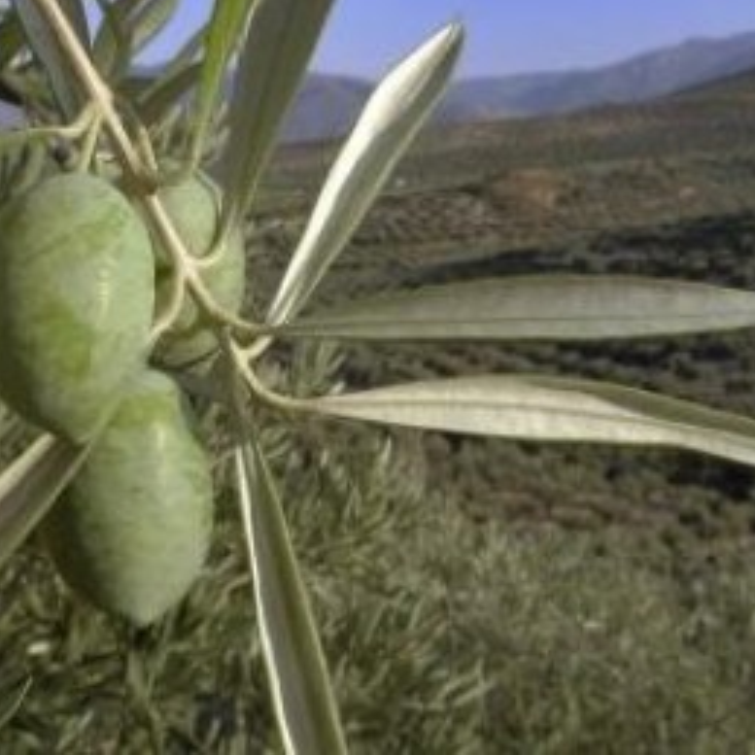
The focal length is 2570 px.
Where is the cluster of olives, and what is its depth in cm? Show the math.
Position in the image: (109, 374)
Edge pixels: (80, 176), (144, 619)
Size in the image = √((144 - 80)² + (619 - 176)²) = 448 px
True size ≈ 3.8 cm
Depth = focal length · true size / size in the image = 2570 · 3.8 / 448 = 21.8 cm
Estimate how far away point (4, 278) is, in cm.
21.5
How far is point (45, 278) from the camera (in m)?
0.211
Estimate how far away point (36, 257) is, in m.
0.211
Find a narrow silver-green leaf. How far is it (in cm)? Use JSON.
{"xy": [543, 310], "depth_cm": 24.1}
